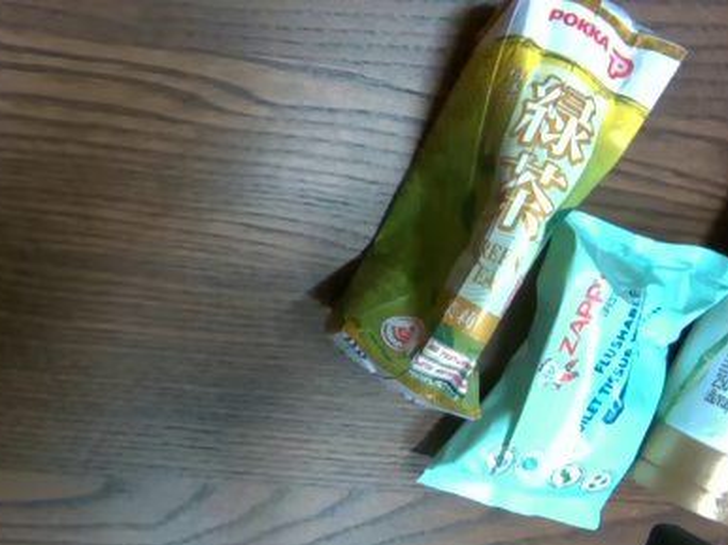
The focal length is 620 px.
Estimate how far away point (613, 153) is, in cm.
18.0
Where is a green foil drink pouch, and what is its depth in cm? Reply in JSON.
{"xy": [570, 72], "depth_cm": 17.1}
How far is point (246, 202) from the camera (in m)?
0.223
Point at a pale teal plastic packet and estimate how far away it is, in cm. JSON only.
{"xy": [536, 461], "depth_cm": 23.2}
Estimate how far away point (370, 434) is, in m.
0.255
